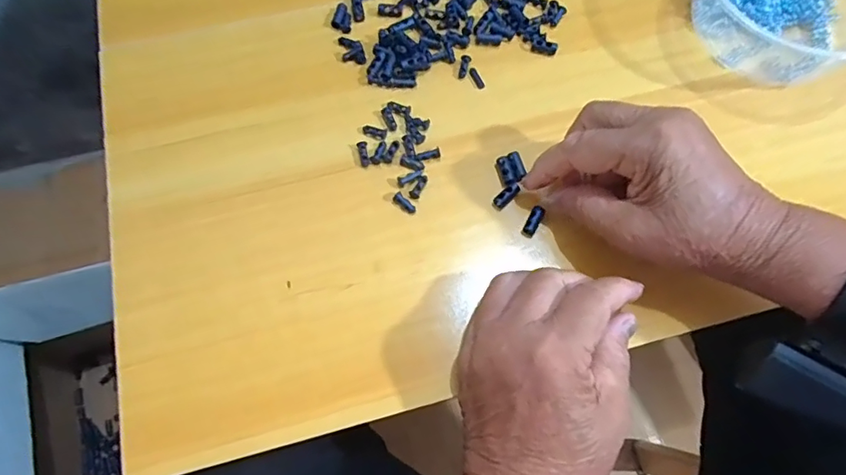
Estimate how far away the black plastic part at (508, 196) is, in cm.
33.0
